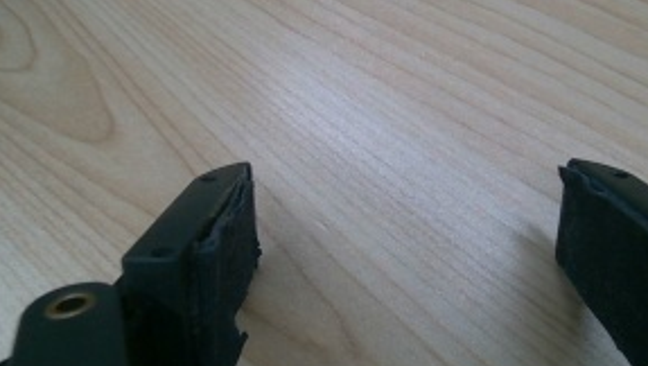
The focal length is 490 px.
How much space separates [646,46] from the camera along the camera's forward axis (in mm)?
129

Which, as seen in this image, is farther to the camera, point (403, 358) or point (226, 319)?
point (403, 358)

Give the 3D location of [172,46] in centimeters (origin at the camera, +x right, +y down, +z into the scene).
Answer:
(-4.3, -3.9, 14.2)

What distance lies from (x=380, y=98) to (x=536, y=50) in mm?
47

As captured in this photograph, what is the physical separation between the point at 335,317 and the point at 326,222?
0.84 inches

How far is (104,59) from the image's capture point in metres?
0.141

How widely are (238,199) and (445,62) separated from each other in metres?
0.078

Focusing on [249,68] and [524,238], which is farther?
[249,68]

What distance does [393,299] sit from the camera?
0.105 meters

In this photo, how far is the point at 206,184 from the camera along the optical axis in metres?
0.085

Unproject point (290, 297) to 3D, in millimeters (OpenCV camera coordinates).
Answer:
(-7, 24, 107)

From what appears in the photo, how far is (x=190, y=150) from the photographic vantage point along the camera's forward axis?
0.411 ft

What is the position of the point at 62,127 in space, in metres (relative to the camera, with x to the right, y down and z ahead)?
(-0.067, -0.014, 0.131)

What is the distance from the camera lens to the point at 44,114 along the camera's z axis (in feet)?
0.438

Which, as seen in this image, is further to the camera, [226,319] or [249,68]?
[249,68]

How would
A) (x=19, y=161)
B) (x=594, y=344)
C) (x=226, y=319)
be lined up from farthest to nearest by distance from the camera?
(x=19, y=161) > (x=594, y=344) > (x=226, y=319)

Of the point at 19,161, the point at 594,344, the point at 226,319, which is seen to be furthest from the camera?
the point at 19,161

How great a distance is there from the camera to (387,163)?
0.392ft

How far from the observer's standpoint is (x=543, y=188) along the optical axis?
0.113 meters

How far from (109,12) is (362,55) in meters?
0.077

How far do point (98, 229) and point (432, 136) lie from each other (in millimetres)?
82

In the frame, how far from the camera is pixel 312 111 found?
0.420 feet

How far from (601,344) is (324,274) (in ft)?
0.194
